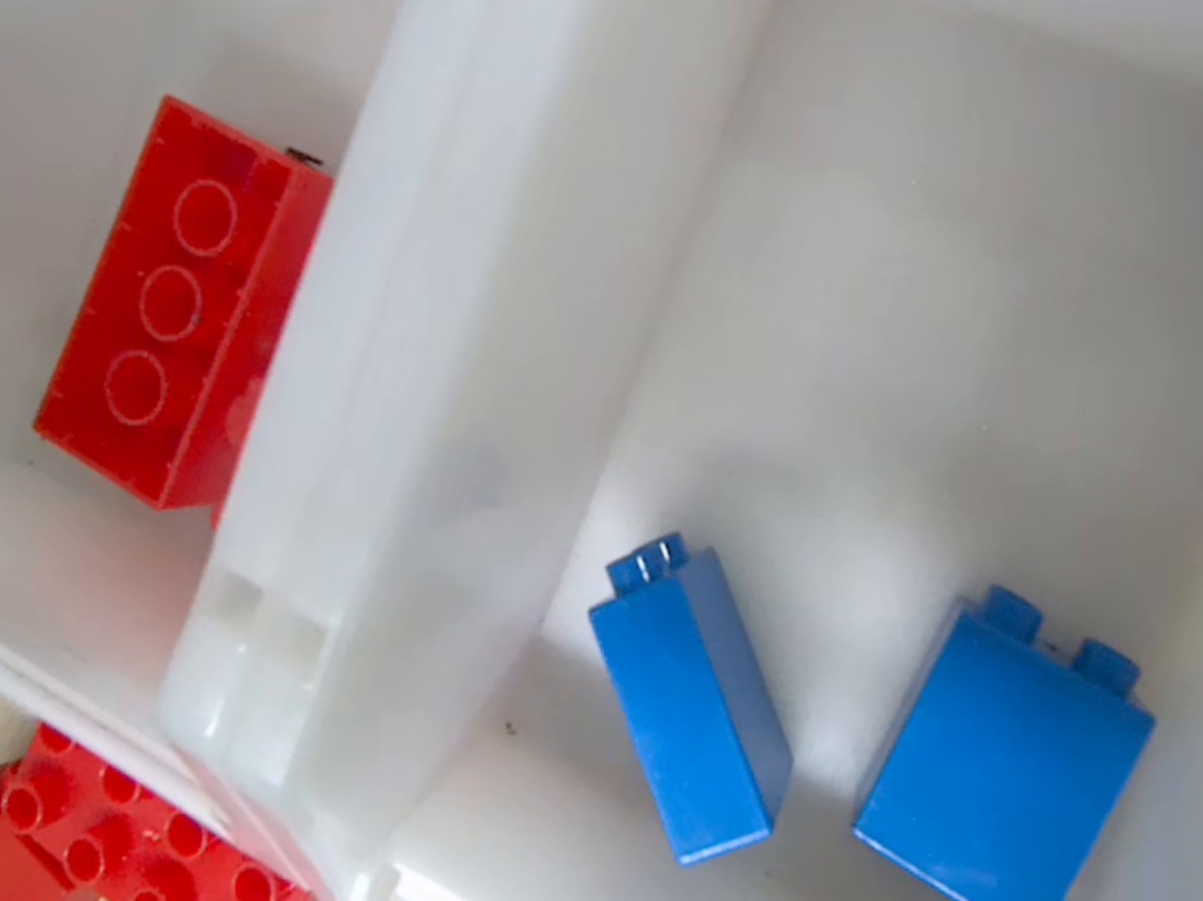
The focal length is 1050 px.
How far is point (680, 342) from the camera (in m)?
0.190
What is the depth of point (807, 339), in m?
0.185
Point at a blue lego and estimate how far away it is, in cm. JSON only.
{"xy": [1020, 743], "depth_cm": 16.0}
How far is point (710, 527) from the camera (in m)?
0.188
